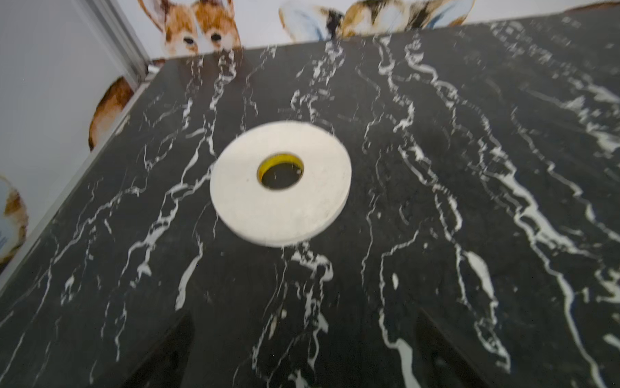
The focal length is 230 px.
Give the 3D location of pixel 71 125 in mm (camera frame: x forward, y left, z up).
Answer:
(296, 318, 86)

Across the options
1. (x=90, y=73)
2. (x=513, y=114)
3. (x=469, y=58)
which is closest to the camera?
(x=513, y=114)

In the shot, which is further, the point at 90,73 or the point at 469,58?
the point at 90,73

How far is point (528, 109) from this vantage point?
22.4cm

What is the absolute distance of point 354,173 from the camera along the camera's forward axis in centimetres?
20.0

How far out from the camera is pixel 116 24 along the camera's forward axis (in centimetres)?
34.4

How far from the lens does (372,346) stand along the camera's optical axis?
131mm

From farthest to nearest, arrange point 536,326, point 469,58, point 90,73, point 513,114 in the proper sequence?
1. point 90,73
2. point 469,58
3. point 513,114
4. point 536,326

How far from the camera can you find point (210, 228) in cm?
18.3

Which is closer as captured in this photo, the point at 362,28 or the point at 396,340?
the point at 396,340

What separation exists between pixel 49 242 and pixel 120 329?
0.12 metres

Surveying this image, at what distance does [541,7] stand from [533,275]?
0.42m

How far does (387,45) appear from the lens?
1.060ft

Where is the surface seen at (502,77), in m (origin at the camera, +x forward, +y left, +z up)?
(0.255, -0.211, 0.120)

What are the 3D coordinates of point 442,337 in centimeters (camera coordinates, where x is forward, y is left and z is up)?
(7.8, -4.4, -4.4)

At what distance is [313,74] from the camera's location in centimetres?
29.8

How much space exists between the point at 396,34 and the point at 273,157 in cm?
28.3

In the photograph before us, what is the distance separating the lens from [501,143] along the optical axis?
0.667 feet

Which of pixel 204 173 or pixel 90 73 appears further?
pixel 90 73

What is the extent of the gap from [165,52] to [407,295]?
0.49 meters

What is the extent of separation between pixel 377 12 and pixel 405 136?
251 mm

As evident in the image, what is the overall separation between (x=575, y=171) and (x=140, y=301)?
13.04 inches

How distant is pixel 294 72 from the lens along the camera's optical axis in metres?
0.31
